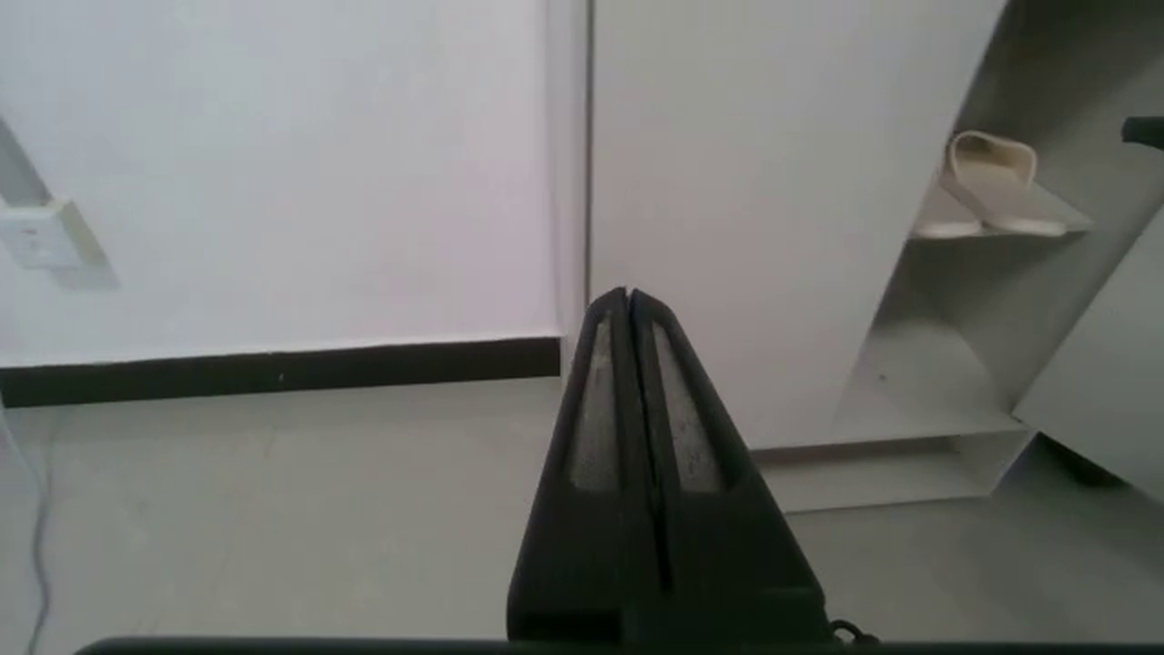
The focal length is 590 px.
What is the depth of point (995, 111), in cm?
59.7
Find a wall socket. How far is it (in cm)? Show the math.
Pixel: (46, 235)
Endpoints: (45, 205), (54, 268)
Size in the image = sqrt((54 - 45)^2 + (268 - 205)^2) = 64 px
Real size: about 6.6 cm
Depth = focal length * real size / size in the image = 590 * 6.6 / 64 = 60.8 cm
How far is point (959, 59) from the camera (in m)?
0.34
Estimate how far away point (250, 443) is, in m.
0.70
